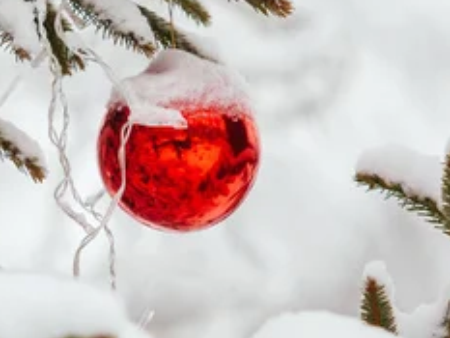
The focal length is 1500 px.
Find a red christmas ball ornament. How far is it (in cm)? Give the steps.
Pixel: (180, 143)
Opposite edges: (172, 230), (188, 53)
Size in the image = √((188 - 172)² + (230 - 53)²) = 178 px
Actual size ≈ 9.0 cm
Depth = focal length · actual size / size in the image = 1500 · 9.0 / 178 = 75.8 cm
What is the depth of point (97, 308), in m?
0.465
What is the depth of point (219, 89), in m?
0.747
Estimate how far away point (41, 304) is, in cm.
46.7
